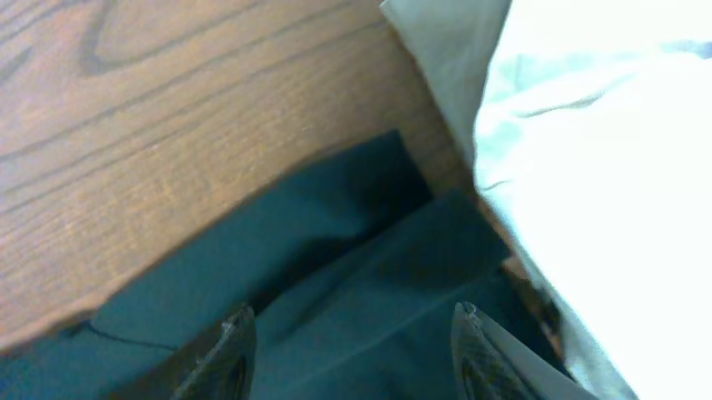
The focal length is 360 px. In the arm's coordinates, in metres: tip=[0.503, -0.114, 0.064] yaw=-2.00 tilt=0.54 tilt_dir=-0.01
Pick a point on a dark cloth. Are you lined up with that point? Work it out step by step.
Dark cloth: at (352, 257)
Going straight down, the gripper lands at: (388, 286)
Error right in the picture ≈ -0.017 m
Error up in the picture ≈ 0.012 m
Picture right, in the arm's axes = (cos(yaw), sin(yaw)) = (cos(-2.00), sin(-2.00)) = (-0.416, -0.909)
Picture up, in the arm's axes = (-sin(yaw), cos(yaw)) = (0.909, -0.416)
Move = error right · picture right + error up · picture up = -0.017 · (-0.416, -0.909) + 0.012 · (0.909, -0.416) = (0.018, 0.010) m
New position = tip + move = (0.503, -0.114) + (0.018, 0.010) = (0.521, -0.104) m
Distance to move = √(0.018² + 0.010²) = 0.021 m
Lined up (within 0.02 m)? 0.021 ≥ 0.02, so no
